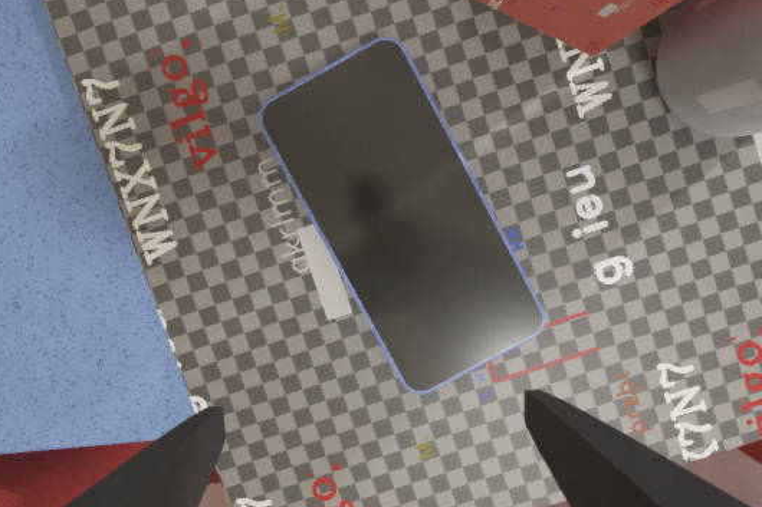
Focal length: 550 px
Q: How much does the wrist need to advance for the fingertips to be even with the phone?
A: 8.7 cm.
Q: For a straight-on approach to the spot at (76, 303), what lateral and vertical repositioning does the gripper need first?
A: 14.1 cm left and 1.4 cm up.
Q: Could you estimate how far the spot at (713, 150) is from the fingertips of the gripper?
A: 20.3 cm.
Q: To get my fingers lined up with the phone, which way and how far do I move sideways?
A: 1.4 cm right.
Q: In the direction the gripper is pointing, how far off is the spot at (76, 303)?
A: 9.9 cm.
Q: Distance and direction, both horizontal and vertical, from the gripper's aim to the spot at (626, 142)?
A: 11.8 cm right and 9.0 cm up.
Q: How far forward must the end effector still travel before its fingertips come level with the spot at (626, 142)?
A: 9.5 cm.
